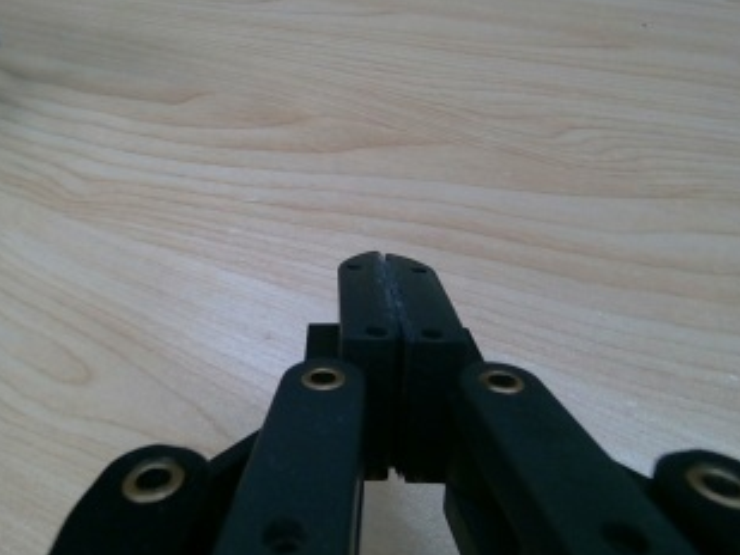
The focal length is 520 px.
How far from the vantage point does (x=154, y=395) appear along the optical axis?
142mm

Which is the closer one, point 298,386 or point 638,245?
point 298,386

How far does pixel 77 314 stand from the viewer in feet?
0.520

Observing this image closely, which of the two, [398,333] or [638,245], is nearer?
[398,333]

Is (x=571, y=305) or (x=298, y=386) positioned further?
(x=571, y=305)

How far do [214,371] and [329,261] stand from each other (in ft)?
0.168

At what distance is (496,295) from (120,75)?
206mm

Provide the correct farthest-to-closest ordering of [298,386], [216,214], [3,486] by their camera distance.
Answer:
[216,214], [3,486], [298,386]

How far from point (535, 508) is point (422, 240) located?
129 mm

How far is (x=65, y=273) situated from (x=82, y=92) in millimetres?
114

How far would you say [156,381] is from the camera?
5.68 inches

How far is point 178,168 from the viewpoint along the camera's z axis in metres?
0.201

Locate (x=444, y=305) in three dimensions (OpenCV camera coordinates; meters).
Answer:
(0.012, 0.005, 0.089)

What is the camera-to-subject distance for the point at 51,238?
17.9cm

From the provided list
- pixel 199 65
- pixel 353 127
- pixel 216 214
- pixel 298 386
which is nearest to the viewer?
pixel 298 386

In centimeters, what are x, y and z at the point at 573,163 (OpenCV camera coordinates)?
(7.6, -4.3, 20.0)

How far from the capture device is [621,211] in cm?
18.4

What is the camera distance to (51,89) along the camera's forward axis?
0.779ft

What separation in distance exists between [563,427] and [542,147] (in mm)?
163

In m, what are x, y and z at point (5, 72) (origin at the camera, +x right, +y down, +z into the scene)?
(-0.182, -0.103, 0.248)

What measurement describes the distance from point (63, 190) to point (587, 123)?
8.25 inches

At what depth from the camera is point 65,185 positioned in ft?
0.642

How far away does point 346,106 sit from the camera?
22.5 centimetres
